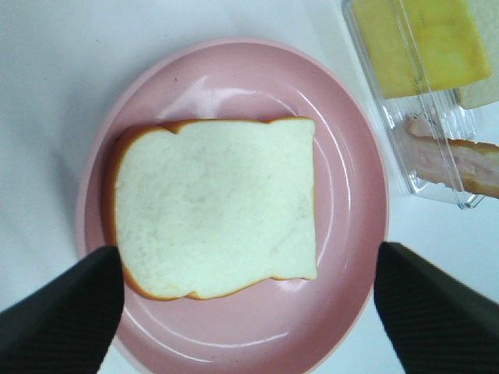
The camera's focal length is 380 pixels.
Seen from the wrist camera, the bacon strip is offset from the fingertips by 0.163 m right.
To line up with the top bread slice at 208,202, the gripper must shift left.
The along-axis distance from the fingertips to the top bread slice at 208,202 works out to 0.090 m.
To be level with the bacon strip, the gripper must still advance 0.155 m.
